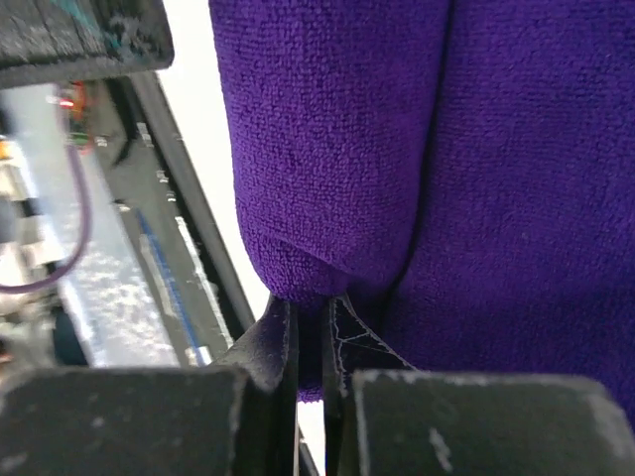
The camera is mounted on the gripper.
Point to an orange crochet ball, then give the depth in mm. not found
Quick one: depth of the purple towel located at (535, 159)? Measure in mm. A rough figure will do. 104
